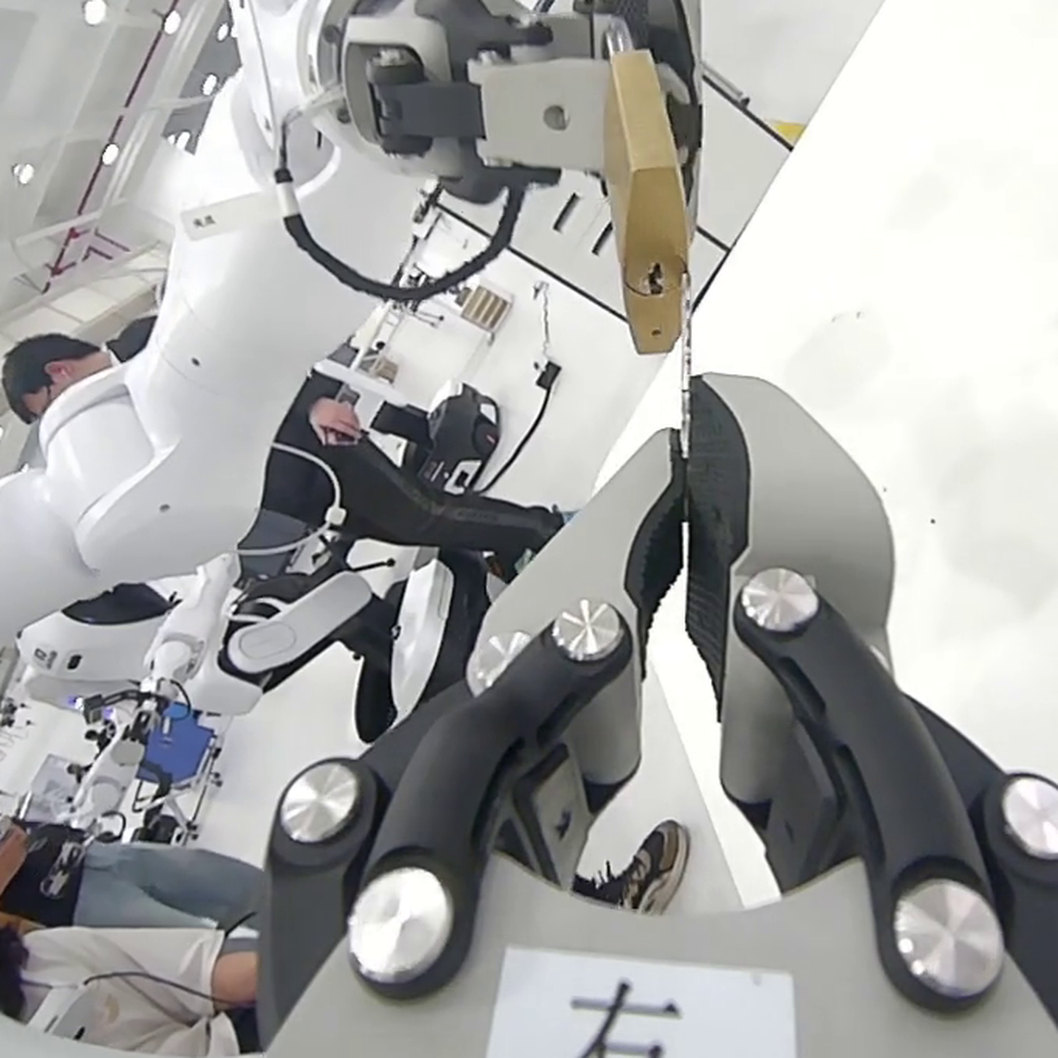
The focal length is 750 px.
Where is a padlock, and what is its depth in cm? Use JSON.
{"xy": [642, 171], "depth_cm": 12.8}
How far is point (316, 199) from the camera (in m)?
0.29
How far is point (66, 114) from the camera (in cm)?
533.4
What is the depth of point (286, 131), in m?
0.29
